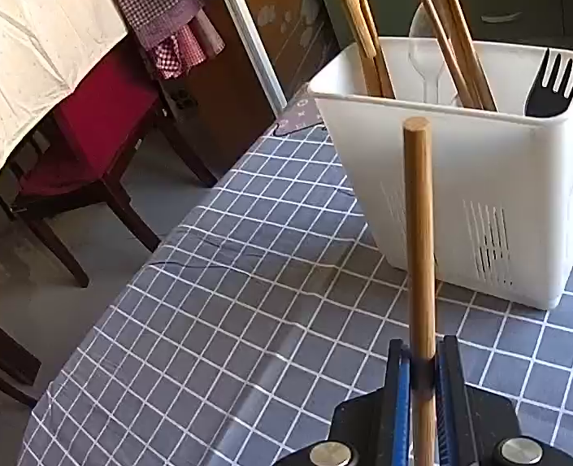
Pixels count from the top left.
### Camera distance of pixel (449, 270)? (in inches) Tell me briefly.
12.4 inches.

### Camera distance of pixel (130, 95)? (in inches) Tell me briefly.
57.7 inches.

### Camera distance of pixel (118, 437)? (in inches) Tell me briefly.
14.3 inches.

### Camera distance of pixel (461, 393)? (in inches) Tell me briefly.
3.6 inches.

### Camera distance of pixel (12, 87)? (in inches) Tell me briefly.
38.0 inches.

### Camera distance of pixel (315, 320)? (in inches) Tell me briefly.
14.2 inches.

